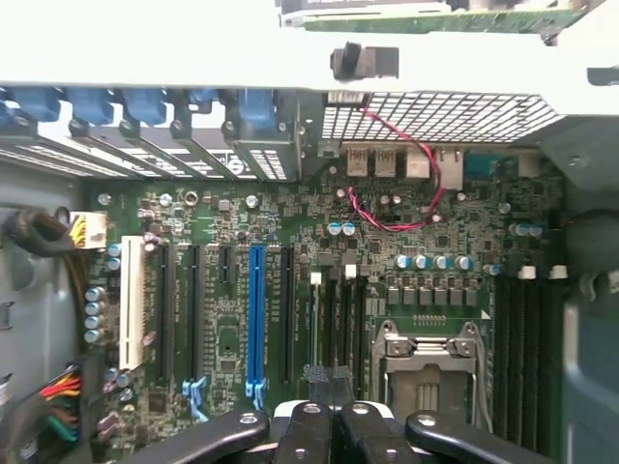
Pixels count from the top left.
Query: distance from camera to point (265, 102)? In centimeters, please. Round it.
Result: 14
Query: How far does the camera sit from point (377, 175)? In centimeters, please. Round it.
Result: 24
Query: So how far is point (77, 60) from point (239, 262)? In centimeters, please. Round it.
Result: 17
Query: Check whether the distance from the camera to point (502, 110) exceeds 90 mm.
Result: yes
